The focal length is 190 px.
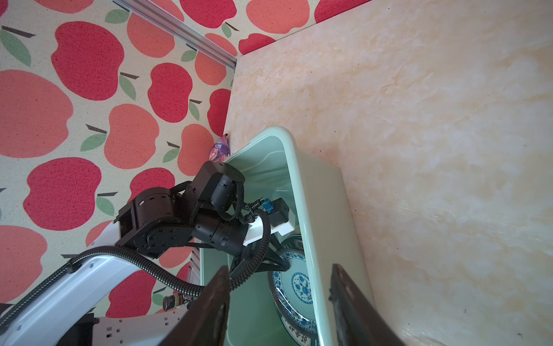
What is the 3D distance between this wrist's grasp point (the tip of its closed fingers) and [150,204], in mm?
216

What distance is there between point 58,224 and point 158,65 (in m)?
0.510

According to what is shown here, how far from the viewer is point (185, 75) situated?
70.2cm

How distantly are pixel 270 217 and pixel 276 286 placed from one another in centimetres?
18.6

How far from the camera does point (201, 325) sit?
0.215 ft

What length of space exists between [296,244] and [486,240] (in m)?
0.276

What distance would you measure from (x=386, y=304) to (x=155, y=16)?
0.892 m

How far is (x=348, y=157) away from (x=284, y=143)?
0.632ft

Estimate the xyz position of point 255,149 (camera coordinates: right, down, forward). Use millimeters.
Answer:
(-35, -27, 308)

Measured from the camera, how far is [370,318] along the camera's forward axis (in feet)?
0.214

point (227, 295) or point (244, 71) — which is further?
point (244, 71)

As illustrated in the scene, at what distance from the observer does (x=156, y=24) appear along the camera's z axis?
24.14 inches

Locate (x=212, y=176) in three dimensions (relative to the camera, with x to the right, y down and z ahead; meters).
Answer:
(-0.090, 0.011, 0.267)

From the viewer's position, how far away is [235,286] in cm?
22.9

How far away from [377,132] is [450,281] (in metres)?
0.234

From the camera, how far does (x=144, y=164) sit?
25.39 inches

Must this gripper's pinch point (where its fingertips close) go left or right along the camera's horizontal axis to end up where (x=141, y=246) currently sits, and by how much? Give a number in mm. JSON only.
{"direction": "left", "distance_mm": 170}

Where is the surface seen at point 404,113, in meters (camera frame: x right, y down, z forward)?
(0.221, -0.087, 0.335)

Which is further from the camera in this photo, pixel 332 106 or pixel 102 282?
pixel 332 106

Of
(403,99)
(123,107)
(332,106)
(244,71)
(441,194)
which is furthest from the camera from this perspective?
(244,71)

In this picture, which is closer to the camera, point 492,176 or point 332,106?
point 492,176

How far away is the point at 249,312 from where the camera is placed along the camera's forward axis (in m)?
0.392

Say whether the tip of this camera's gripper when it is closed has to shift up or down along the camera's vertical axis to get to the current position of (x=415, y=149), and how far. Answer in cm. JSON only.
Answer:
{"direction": "up", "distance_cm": 7.8}

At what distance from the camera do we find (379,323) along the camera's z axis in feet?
0.209

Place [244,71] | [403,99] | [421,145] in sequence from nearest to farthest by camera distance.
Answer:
[421,145], [403,99], [244,71]

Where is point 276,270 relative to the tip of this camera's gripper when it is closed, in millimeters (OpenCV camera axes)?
(-2, 134, 277)

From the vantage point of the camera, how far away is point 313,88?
478 millimetres
